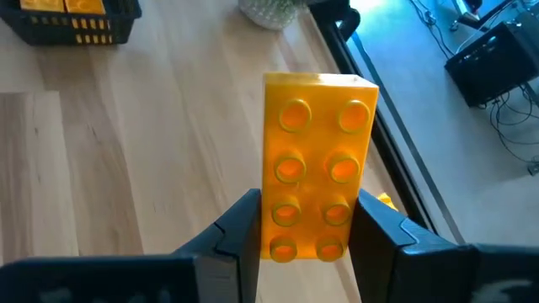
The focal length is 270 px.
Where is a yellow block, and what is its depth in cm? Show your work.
Pixel: (321, 104)
Edge pixels: (263, 167), (362, 169)
Apparent span = √((362 - 263)² + (169 - 167)²) = 99 px
Real span ≈ 3.0 cm
Depth = focal length × real span / apparent span = 270 × 3.0 / 99 = 8.2 cm
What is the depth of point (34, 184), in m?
0.220
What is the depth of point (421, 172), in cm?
177.5
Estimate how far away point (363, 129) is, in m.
0.081
